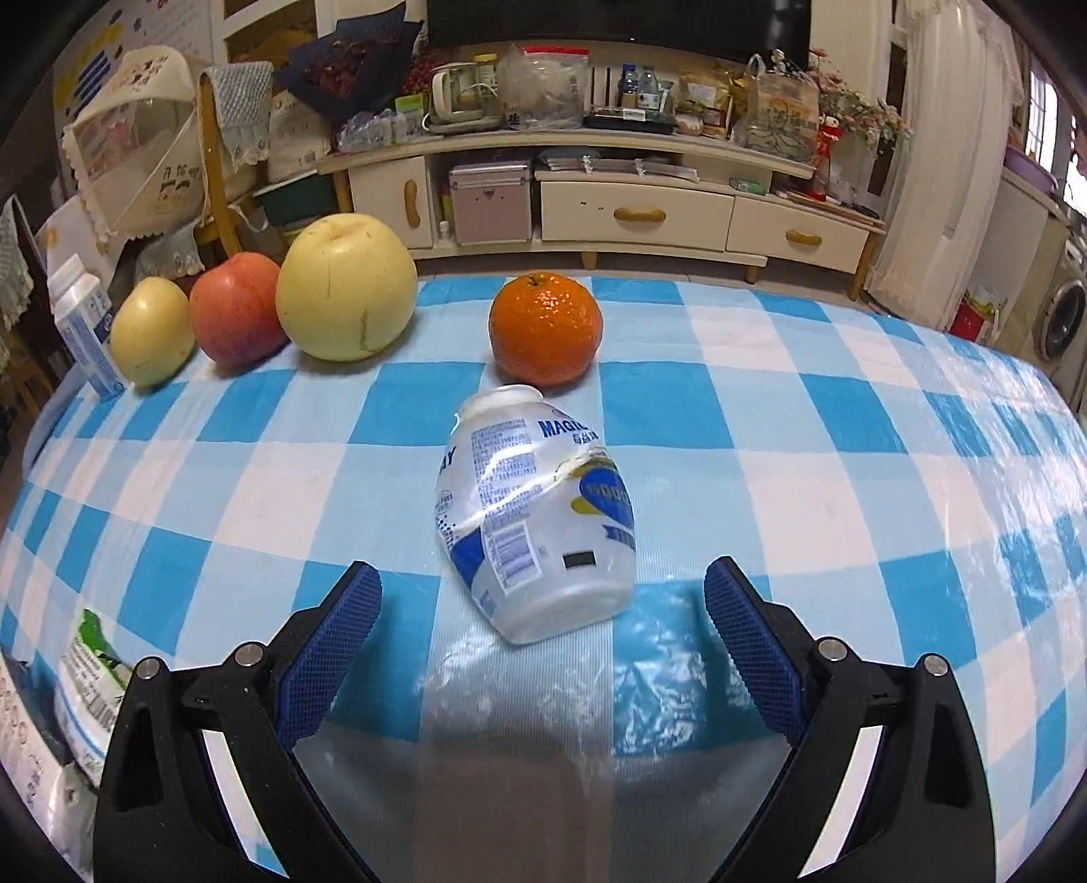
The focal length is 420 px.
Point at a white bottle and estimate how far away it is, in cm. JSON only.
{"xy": [534, 516], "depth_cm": 11.3}
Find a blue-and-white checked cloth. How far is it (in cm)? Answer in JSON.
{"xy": [892, 476], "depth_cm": 15.1}
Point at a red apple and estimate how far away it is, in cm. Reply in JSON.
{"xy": [232, 301], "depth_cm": 18.1}
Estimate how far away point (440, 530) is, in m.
0.125
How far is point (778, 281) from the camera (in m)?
1.192
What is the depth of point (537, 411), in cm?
14.6
